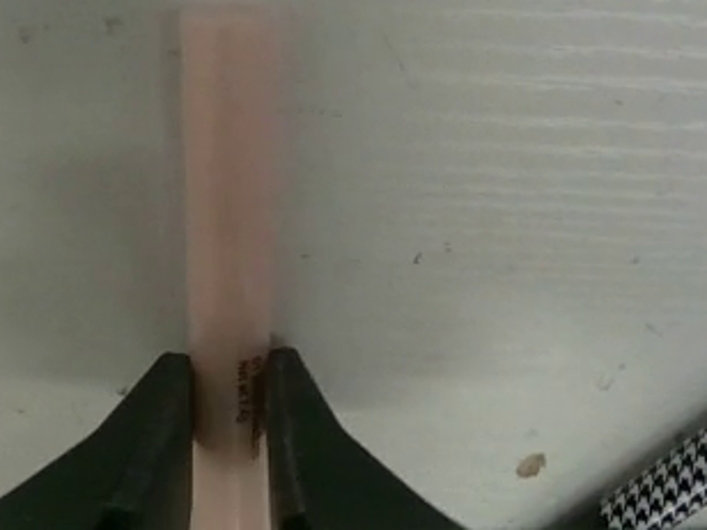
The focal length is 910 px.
Looking at this photo, what's the depth of the point at (607,152)?
About 5.2 inches.
For the point at (421,361) and the point at (373,499), which is farther from the camera?
The point at (421,361).
Estimate, in the real 3D scene, the distance from the point at (402,402) to the point at (545,203).
About 1.6 inches.
How much distance separates the camera from the point at (42,297)?
About 5.7 inches.
